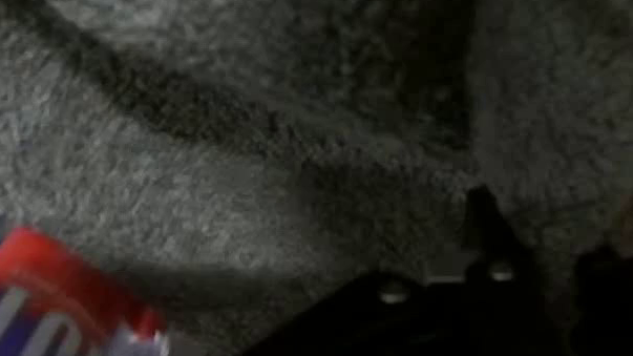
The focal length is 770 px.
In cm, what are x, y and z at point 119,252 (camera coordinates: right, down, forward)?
(-4.4, 1.7, 17.7)

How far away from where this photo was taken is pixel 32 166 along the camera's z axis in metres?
0.16

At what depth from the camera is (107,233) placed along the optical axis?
0.572 feet

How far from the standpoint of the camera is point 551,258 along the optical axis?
0.14m

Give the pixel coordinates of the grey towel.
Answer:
(165, 54)

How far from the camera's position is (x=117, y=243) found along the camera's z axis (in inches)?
6.92

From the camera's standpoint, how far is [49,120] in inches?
6.36

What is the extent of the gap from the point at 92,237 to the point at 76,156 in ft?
0.06

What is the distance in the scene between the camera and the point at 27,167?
0.16 m

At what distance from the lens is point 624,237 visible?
9.34 inches

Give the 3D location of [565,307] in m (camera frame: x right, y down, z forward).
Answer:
(0.047, 0.024, 0.142)

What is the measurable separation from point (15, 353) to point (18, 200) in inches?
1.26

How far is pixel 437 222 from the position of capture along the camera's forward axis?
0.589ft
